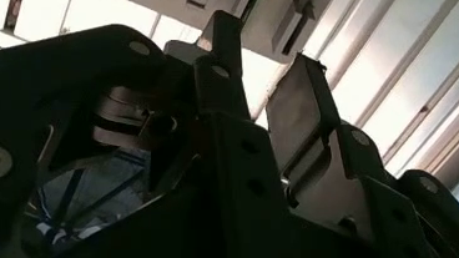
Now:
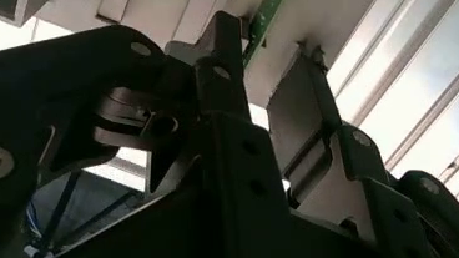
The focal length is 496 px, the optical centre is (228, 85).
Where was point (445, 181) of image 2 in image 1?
[420, 123]
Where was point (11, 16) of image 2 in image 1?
out of view
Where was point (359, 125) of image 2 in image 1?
[345, 72]
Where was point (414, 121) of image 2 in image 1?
[391, 68]
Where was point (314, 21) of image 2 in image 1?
out of view
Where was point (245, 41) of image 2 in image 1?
out of view
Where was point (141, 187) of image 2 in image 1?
hidden
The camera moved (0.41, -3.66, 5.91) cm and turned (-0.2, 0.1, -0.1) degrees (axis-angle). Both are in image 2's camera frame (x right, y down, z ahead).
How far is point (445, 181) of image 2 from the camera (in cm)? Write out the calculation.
Same point in image 1: (420, 123)
Lens distortion: small
Without the rotation = (420, 123) rotated by (0.2, -0.1, 0.1) degrees = (419, 122)
Shift in y = 122 − 181 = -59 px
Pixels from centre = 122 − 85 = 37 px
Depth = (focal length × move down − pixels from centre × move ahead) / shift = (496 × (-3.66) − 37 × 5.91) / (-59) = (-1815.36 − 218.67) / (-59) = -2034.03 / (-59) = 34.5 cm
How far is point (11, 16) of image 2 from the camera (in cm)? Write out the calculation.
Same point in image 1: out of view, so can't triangulate
Estimated depth ≈ 23.7 cm
